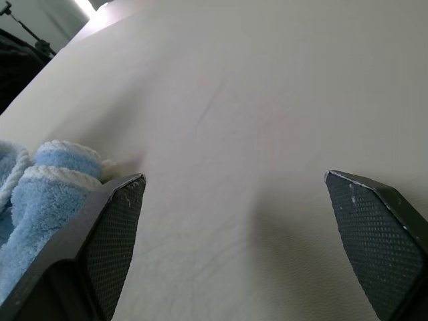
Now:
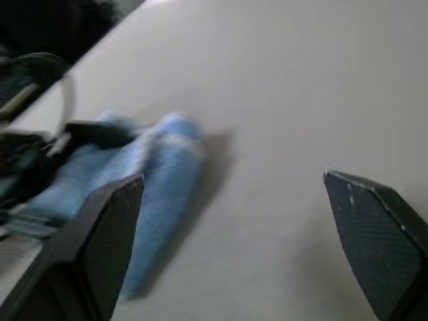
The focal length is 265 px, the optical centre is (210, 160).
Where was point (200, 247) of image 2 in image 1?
hidden
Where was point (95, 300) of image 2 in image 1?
on the gripper
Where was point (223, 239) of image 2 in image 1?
hidden
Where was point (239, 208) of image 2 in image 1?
hidden
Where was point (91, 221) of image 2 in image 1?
on the gripper
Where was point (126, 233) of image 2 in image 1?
on the gripper
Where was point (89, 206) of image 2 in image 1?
on the gripper
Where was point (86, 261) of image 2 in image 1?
on the gripper
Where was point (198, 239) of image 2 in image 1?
hidden
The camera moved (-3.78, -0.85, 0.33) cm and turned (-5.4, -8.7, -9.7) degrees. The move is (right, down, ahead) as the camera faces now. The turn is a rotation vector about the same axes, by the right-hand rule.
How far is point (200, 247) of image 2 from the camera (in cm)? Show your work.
Match in image 1: hidden, so can't triangulate
Estimated depth ≈ 14.0 cm
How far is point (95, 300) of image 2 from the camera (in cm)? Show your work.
Match in image 1: it moves with the camera, so can't triangulate
Estimated depth ≈ 6.2 cm
